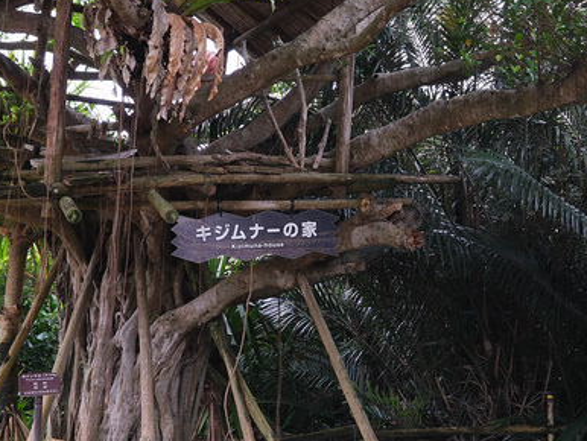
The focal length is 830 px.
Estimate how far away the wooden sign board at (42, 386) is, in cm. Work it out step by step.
Edges: (18, 385), (61, 384)
Real size ≈ 27.4 cm
Size in the image = √((61 - 18)² + (385 - 384)²) = 43 px
Distance from the camera = focal length · real size / size in the image = 830 · 27.4 / 43 = 528.9 cm
